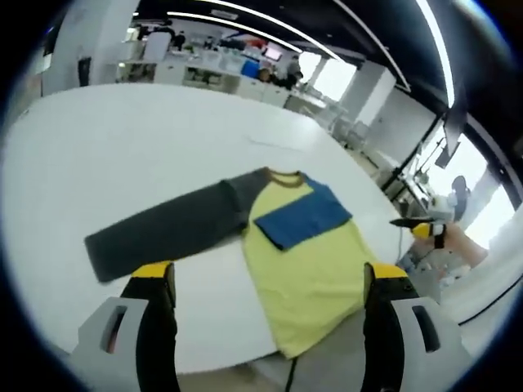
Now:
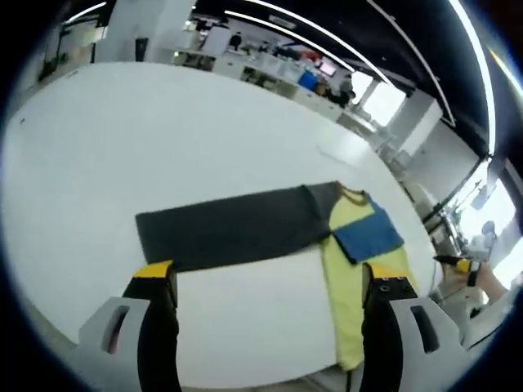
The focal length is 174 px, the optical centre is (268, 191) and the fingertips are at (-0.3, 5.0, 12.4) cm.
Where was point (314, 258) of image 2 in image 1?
[235, 249]
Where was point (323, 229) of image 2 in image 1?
[239, 220]
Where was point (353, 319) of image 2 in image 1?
[288, 306]
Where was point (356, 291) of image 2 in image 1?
[290, 278]
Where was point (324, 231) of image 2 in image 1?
[239, 222]
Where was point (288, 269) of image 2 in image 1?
[210, 263]
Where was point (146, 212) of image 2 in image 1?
[92, 233]
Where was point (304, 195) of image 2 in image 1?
[223, 190]
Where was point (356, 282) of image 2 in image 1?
[288, 268]
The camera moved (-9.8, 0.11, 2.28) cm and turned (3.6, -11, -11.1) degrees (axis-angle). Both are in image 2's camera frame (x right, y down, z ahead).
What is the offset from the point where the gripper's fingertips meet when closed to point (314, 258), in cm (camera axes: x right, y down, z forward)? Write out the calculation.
In image 1: (235, 249)
Lens distortion: too large to triangulate
Estimated depth ≈ 26.0 cm
Right of the camera ≈ 7.4 cm
Down from the camera ≈ 10.9 cm
Offset = (right, down, depth) - fingertips = (7.4, 10.9, 26.0) - (-0.3, 5.0, 12.4) = (7.7, 5.9, 13.6) cm
Between the fingers? no
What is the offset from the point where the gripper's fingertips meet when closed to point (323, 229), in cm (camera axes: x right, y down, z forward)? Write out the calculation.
In image 1: (239, 220)
Lens distortion: small
With the camera's turn undone = (239, 220) rotated by (-3.6, 11, 11.1) degrees = (266, 228)
Disparity in x = 266 - 323 = -57 px
Pixels from centre = 266 - 268 = -2 px
Depth = (focal length · move right - pixels from centre · move ahead) / disparity = (174 · (-9.8) - (-2) · 2.28) / (-57) = (-1705.2 - (-4.56)) / (-57) = -1700.64 / (-57) = 29.8 cm
Right of the camera ≈ 9.8 cm
Down from the camera ≈ 7.0 cm
Offset = (right, down, depth) - fingertips = (9.8, 7.0, 29.8) - (-0.3, 5.0, 12.4) = (10.1, 2.0, 17.4) cm
Between the fingers? no
